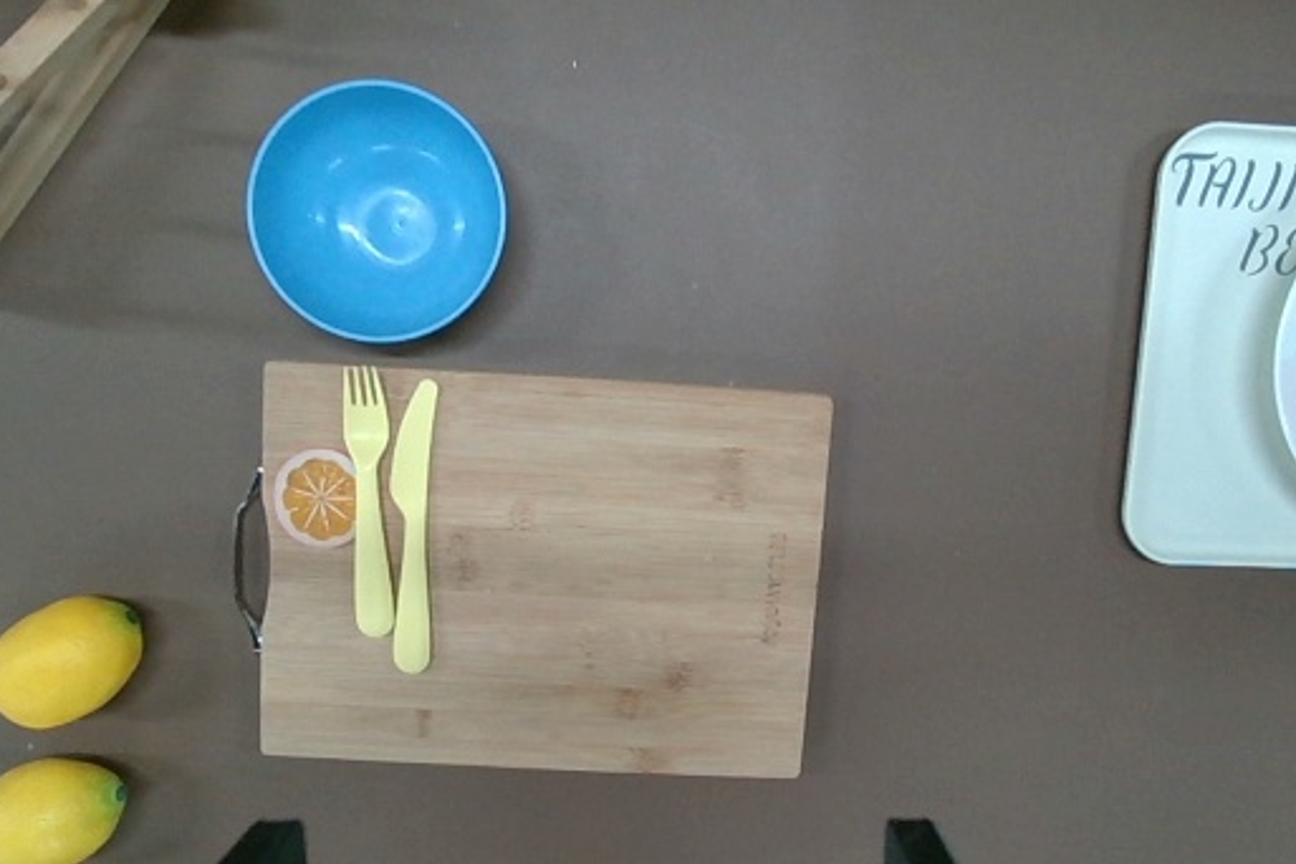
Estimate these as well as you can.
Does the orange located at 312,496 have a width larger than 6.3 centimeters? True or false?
false
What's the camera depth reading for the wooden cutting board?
58.2 centimeters
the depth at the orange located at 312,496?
56.9 centimeters
